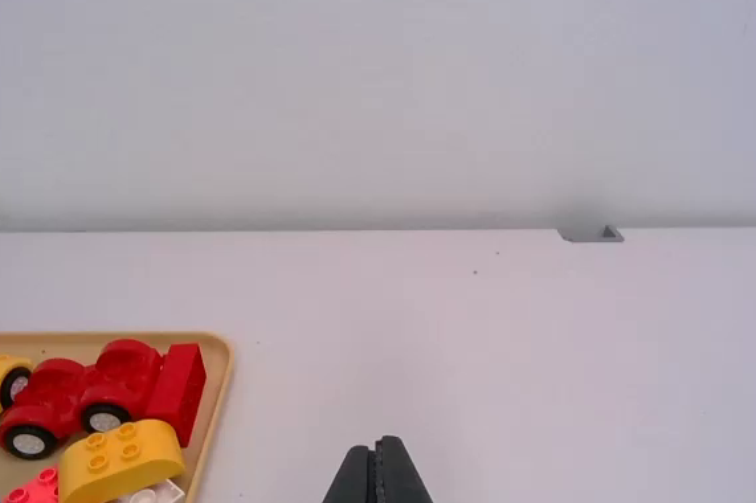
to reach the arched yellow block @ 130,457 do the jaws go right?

No.

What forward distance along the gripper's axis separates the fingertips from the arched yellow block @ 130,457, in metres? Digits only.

0.132

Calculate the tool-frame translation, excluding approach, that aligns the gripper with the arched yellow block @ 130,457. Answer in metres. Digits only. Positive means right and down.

(-0.128, 0.128)

